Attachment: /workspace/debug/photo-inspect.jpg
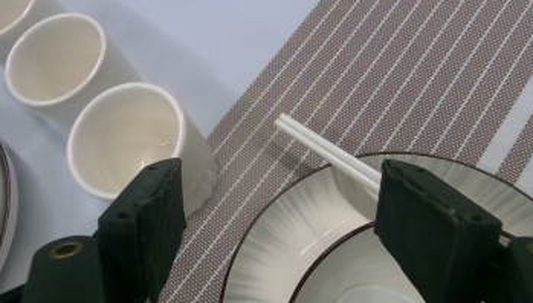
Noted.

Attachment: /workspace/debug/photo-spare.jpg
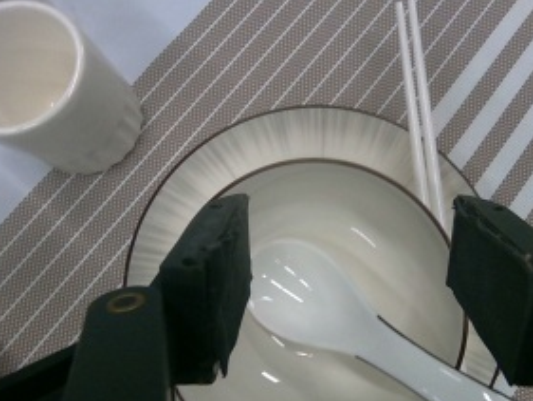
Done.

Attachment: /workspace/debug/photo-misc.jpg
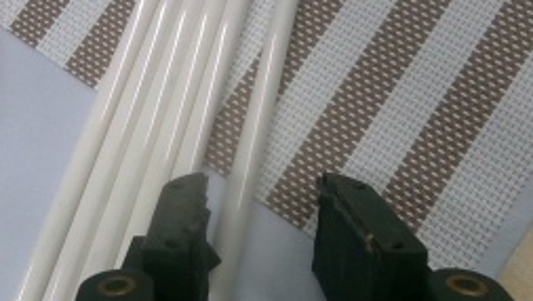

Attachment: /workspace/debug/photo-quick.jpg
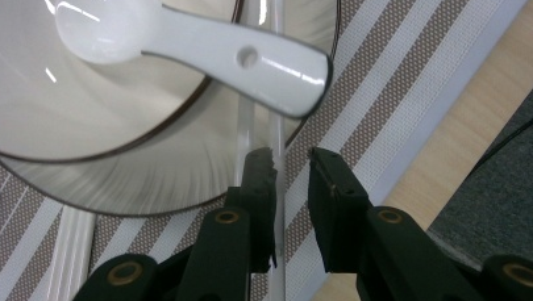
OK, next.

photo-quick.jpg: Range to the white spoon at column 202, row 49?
80 millimeters
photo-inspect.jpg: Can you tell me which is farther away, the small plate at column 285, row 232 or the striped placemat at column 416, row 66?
the striped placemat
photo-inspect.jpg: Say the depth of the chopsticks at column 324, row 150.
181 millimeters
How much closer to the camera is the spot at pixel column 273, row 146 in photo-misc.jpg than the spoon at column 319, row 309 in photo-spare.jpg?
65 millimeters
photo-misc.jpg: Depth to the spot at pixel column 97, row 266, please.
112 millimeters
